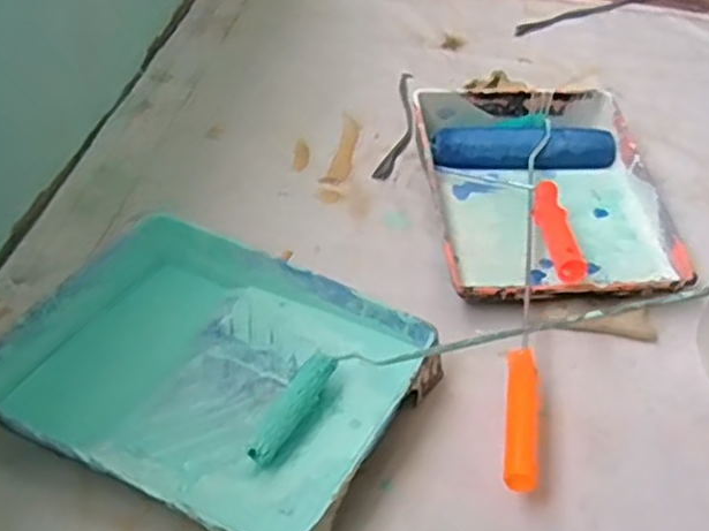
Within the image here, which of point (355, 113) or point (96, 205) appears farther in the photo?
point (355, 113)

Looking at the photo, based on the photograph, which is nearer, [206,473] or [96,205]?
[206,473]

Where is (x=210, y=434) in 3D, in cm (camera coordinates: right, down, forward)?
(-12.3, 14.6, 69.1)

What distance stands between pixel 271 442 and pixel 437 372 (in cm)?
18.1

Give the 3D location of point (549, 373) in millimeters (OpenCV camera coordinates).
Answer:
(191, 106, 766)

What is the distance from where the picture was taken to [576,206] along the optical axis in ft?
3.081

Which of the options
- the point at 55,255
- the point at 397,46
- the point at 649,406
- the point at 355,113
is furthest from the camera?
the point at 397,46

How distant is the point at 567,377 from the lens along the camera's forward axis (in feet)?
2.516

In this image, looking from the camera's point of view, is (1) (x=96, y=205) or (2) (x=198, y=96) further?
(2) (x=198, y=96)

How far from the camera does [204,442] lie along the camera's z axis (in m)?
0.684

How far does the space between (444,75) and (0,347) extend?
726 mm

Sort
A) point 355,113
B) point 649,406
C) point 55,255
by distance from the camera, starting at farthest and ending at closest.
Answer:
1. point 355,113
2. point 55,255
3. point 649,406

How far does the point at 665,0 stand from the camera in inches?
53.73

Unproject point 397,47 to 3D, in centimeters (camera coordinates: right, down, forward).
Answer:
(6.7, -33.8, 122.3)

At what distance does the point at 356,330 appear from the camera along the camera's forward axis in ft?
2.530

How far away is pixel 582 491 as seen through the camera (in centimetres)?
67.9

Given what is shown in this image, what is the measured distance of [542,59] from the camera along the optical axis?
121.7cm

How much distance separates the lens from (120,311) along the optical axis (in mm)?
784

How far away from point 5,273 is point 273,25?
62.0 centimetres

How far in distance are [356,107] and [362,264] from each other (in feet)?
1.004

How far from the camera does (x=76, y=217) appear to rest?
0.904m

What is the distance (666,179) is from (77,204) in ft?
2.375

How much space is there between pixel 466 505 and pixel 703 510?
0.210 meters
